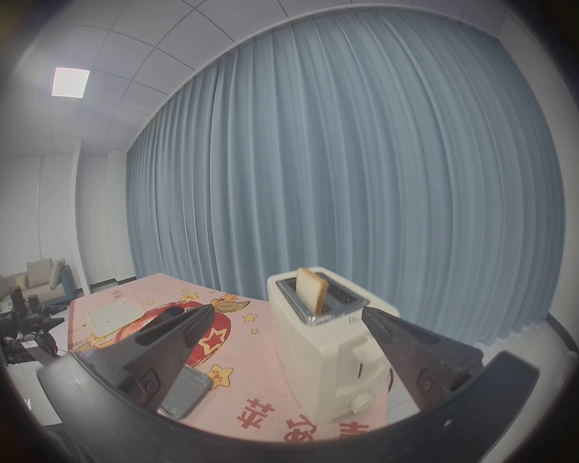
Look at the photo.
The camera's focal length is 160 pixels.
<question>How far off is the spot at pixel (172, 132) from whoever took this picture, in cm? Format: JSON</question>
<answer>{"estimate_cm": 142.1}</answer>
<question>depth of the spot at pixel (156, 226)
(in cm) Format: JSON</question>
<answer>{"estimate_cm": 171.2}</answer>
<question>Estimate the real-world distance between the spot at pixel (293, 368) and the spot at pixel (372, 189). (in cm) Format: JSON</question>
<answer>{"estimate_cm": 88.1}</answer>
<question>Camera-to-spot at pixel (196, 215) range, in cm? Format: JSON</question>
<answer>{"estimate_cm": 129.4}</answer>
<question>Taking depth into account, what's the distance between the spot at pixel (315, 101) and the spot at pixel (156, 226), in cm? Format: JSON</question>
<answer>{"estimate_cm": 227.7}</answer>
<question>Which of the spot at pixel (293, 368) and the spot at pixel (372, 189) is at the greater distance from the camera? Format: JSON</question>
<answer>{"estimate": "spot at pixel (372, 189)"}</answer>
<question>What is the distance between the camera and the spot at pixel (404, 210), in cm? Format: JSON</question>
<answer>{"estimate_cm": 72.7}</answer>
